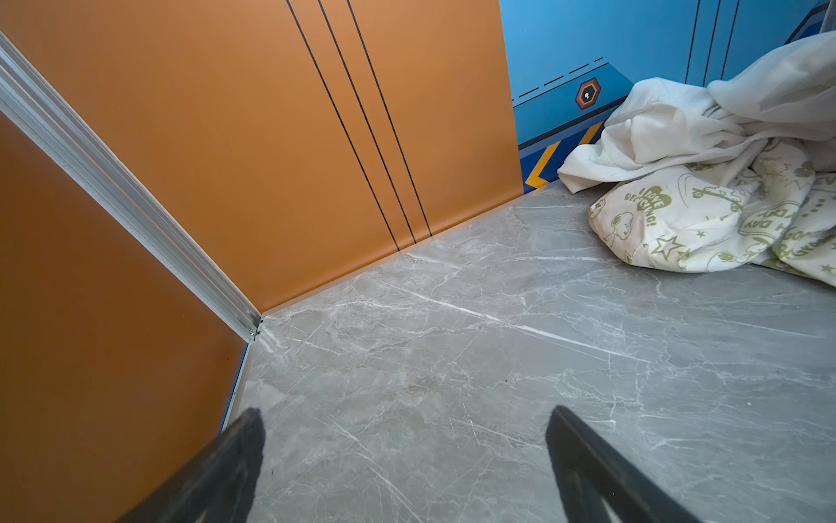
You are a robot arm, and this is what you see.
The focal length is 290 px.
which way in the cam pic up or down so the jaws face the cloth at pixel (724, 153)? Up
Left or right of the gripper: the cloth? Right
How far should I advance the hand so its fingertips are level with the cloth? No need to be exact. 261 millimetres
